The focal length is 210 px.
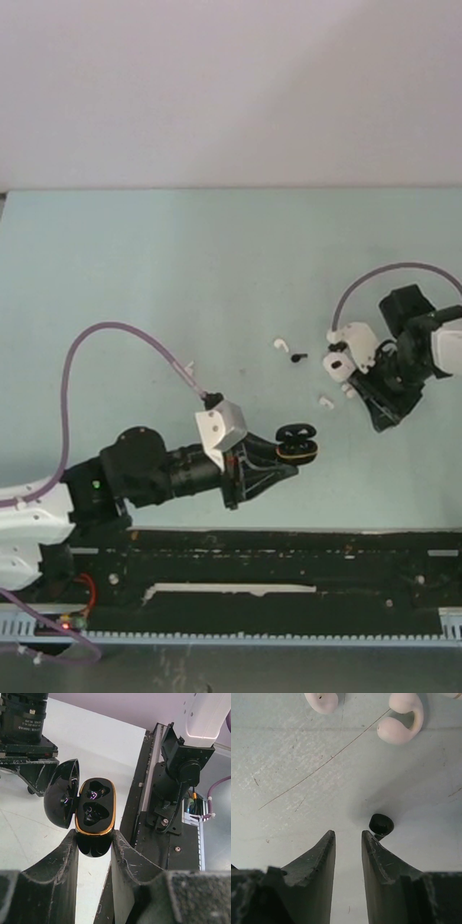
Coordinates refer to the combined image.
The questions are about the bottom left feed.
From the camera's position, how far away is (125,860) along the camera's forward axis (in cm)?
9.0

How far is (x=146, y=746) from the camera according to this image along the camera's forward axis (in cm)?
58.4

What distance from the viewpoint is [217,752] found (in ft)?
2.101

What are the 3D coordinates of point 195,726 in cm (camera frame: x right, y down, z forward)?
(11.6, -11.9, 31.0)

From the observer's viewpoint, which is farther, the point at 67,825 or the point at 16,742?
the point at 16,742

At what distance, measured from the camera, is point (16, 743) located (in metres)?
0.264

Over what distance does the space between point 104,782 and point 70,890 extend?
73mm

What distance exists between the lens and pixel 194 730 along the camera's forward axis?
12.30 inches

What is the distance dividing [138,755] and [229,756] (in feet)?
0.980

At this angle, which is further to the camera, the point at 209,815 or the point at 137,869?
the point at 209,815

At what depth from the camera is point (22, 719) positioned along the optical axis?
0.253 meters

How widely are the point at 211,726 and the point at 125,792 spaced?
200mm

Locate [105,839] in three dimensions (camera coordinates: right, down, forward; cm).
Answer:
(-0.6, 1.8, 11.7)

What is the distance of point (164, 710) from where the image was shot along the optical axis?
0.639m

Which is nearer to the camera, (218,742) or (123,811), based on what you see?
(123,811)

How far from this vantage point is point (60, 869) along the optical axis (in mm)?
78

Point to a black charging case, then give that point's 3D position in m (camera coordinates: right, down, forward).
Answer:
(95, 813), at (-0.012, 0.003, 0.122)

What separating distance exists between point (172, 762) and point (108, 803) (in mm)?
257
